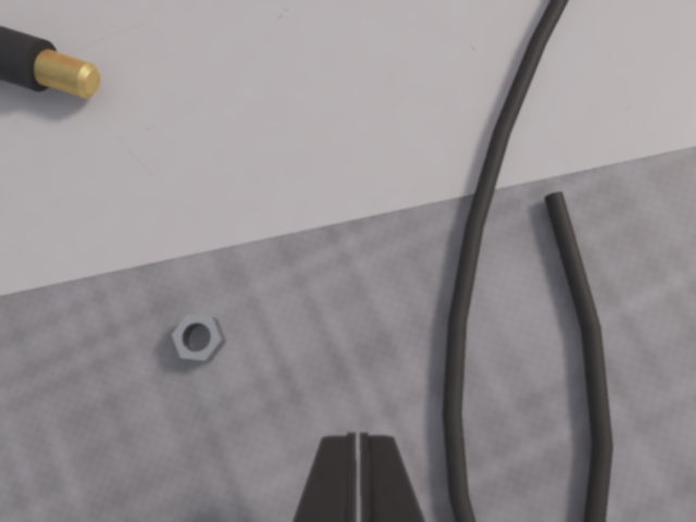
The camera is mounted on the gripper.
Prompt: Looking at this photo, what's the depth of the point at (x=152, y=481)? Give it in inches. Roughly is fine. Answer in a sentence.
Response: The camera is 5 inches from the point at (x=152, y=481).

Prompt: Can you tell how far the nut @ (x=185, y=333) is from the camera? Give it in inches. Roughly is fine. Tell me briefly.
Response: 5 inches from the camera.

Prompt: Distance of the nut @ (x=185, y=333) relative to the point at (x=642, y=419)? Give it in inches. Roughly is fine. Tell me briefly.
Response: 4 inches

